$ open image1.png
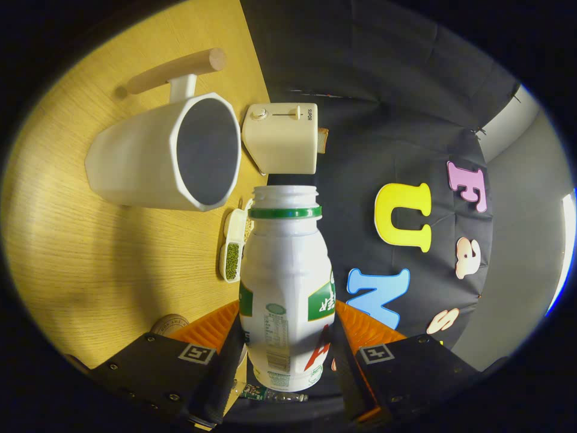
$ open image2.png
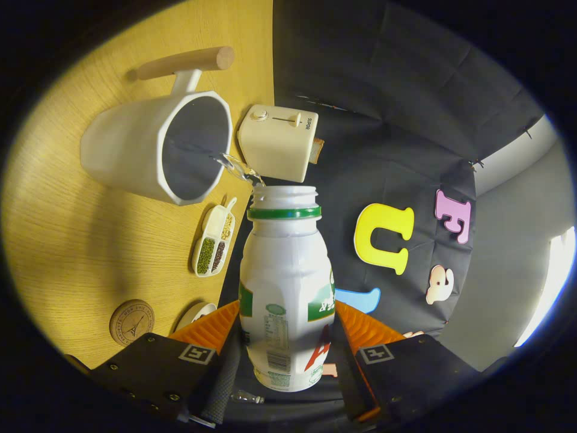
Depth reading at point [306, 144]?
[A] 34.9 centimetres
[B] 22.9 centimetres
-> [A] 34.9 centimetres
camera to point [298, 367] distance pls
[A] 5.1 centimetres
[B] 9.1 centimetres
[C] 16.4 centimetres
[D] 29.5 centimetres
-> [B] 9.1 centimetres
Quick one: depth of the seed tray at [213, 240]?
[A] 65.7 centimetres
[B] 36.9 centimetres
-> [B] 36.9 centimetres
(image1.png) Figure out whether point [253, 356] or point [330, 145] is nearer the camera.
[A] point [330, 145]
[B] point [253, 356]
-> [B] point [253, 356]
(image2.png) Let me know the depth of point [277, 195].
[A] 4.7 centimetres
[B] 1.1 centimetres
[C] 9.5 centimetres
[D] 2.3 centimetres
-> [C] 9.5 centimetres
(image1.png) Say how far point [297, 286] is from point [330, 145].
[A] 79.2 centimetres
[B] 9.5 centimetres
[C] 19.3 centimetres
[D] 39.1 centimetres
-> [A] 79.2 centimetres
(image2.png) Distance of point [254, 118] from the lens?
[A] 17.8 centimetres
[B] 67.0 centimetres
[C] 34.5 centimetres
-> [C] 34.5 centimetres
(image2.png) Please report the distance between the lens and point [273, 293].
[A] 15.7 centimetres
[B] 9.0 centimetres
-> [B] 9.0 centimetres
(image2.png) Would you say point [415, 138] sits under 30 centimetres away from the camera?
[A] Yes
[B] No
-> [B] No
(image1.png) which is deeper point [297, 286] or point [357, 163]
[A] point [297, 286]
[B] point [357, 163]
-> [B] point [357, 163]
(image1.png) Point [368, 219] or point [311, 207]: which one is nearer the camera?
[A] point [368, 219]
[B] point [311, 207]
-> [B] point [311, 207]
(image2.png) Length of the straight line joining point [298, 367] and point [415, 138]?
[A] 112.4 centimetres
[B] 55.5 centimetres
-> [A] 112.4 centimetres
